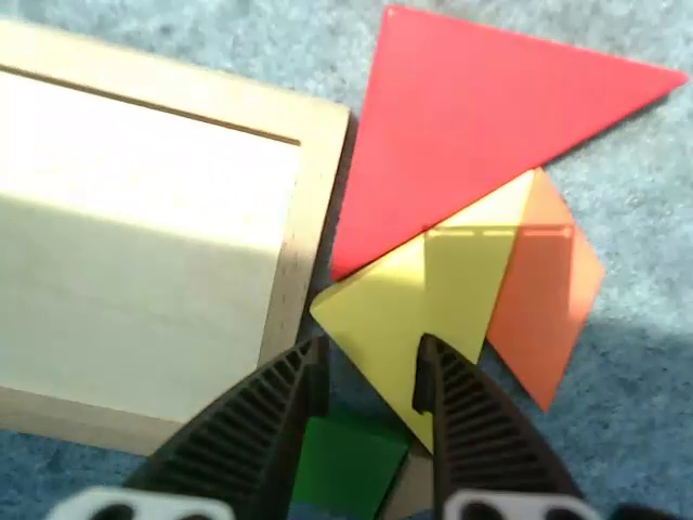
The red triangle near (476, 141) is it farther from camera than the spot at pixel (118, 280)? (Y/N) N
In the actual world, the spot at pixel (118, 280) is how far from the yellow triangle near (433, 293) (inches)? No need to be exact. about 4 in
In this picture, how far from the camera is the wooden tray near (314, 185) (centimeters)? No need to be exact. about 12 cm
